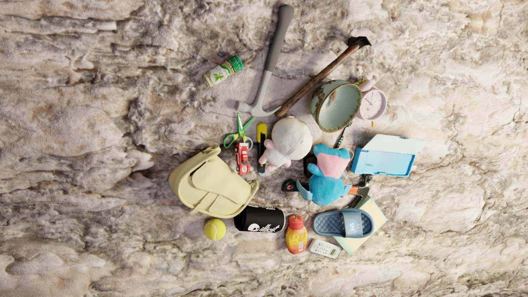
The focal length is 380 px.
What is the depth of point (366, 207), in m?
1.347
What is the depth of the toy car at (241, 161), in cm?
108.4
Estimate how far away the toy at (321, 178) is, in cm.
118.4
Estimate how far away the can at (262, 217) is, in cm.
117.9
